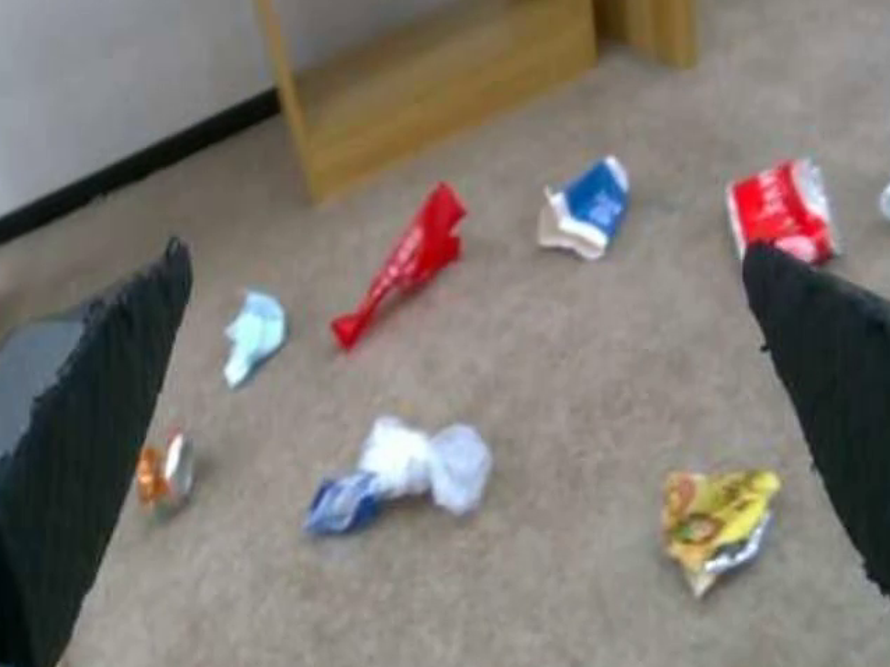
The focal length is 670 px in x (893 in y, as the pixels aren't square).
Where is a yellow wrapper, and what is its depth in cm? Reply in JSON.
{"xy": [721, 519], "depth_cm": 52.5}
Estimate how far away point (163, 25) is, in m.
1.49
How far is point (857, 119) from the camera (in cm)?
90.8
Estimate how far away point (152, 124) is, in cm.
154.2
